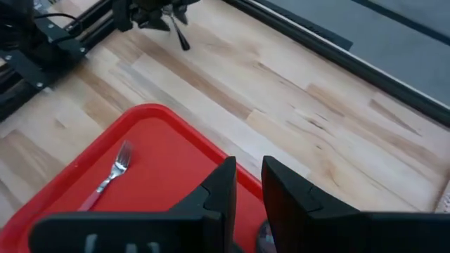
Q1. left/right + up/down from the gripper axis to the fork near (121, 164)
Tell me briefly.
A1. Move 204 mm left and 150 mm down.

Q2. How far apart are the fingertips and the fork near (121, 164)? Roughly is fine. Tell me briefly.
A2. Something like 362 mm.

